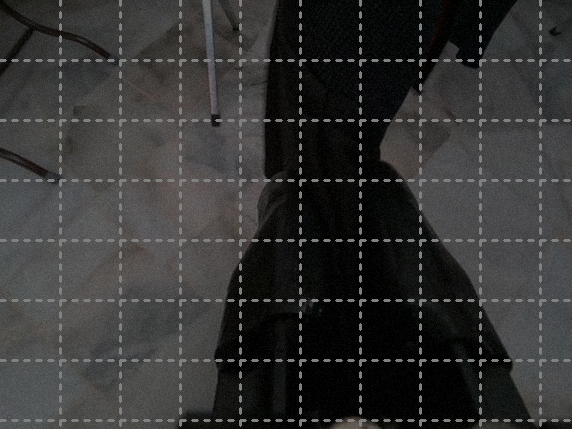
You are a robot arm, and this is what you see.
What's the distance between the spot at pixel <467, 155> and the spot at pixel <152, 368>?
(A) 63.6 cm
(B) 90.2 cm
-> B
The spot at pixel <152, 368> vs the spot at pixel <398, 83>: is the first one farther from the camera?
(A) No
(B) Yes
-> B
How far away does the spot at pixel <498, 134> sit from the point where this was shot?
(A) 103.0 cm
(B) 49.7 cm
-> A
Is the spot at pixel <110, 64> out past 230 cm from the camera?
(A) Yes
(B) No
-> B
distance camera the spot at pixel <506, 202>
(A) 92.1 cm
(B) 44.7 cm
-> A
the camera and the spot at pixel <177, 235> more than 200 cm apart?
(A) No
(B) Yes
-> A
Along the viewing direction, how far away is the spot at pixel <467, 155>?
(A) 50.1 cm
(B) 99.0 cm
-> B
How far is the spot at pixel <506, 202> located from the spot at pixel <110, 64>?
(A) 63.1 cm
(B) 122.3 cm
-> B
